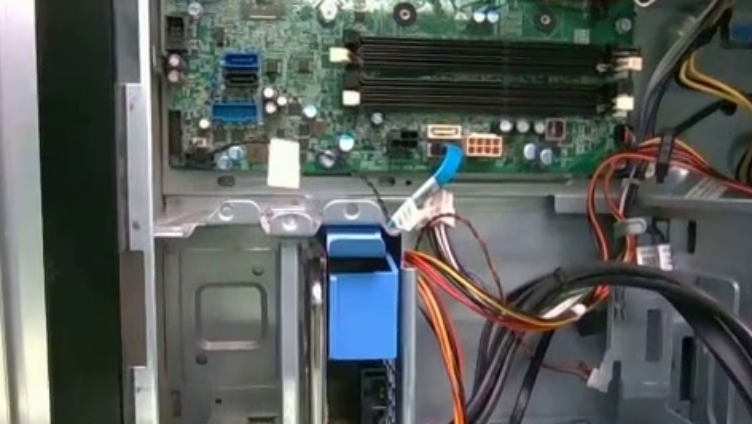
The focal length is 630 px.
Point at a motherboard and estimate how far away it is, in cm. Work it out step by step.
Location: (354, 13)
Edges: (163, 5), (635, 12)
Size in the image = sqrt((635 - 163)^2 + (12 - 5)^2) = 472 px
Actual size: about 25.0 cm
Depth = focal length * actual size / size in the image = 630 * 25.0 / 472 = 33.4 cm
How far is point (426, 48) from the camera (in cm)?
32.6
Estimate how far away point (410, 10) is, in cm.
32.7
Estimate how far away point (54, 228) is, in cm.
16.4
